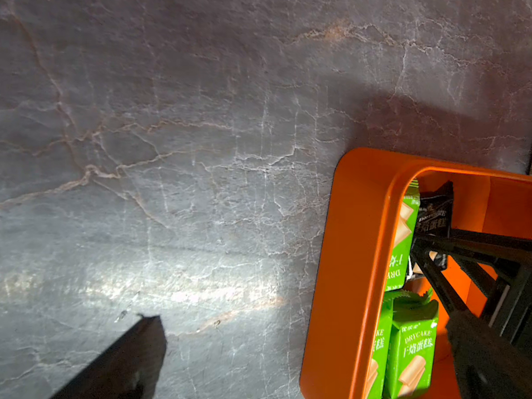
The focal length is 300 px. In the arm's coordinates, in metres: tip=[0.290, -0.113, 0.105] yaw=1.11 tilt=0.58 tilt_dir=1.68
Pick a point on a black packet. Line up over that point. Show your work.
Black packet: at (436, 201)
Going straight down, the gripper lands at: (229, 225)
Error right in the image ≈ 0.147 m
Error up in the image ≈ -0.001 m
Image right, in the arm's axes = (cos(yaw), sin(yaw)) = (cos(1.11), sin(1.11)) = (0.445, 0.896)
Image up, in the arm's axes = (-sin(yaw), cos(yaw)) = (-0.896, 0.445)
Move = error right × image right + error up × image up = 0.147 × (0.445, 0.896) + (-0.001) × (-0.896, 0.445) = (0.066, 0.131) m
Target = tip + move = (0.290, -0.113) + (0.066, 0.131) = (0.356, 0.018) m
Distance to move = √(0.066² + 0.131²) = 0.147 m
Lined up already (within 0.02 m)? 0.147 ≥ 0.02, so no
